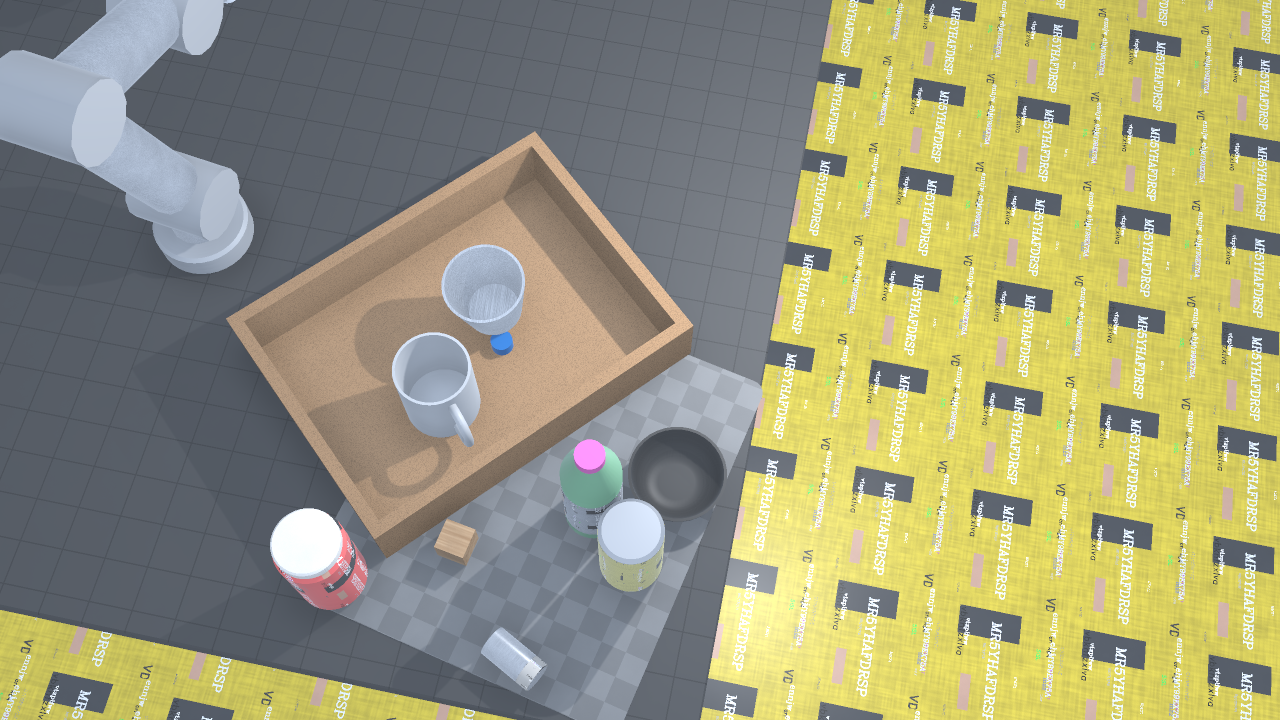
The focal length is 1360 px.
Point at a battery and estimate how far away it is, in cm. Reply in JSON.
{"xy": [514, 658], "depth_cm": 135.3}
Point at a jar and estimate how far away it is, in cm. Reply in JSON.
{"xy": [318, 558], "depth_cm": 128.4}
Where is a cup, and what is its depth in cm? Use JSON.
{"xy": [485, 288], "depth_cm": 152.0}
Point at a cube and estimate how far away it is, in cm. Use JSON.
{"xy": [456, 542], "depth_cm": 139.9}
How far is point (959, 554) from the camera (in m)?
2.173
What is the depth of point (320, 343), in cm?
151.7
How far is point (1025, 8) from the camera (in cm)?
259.1
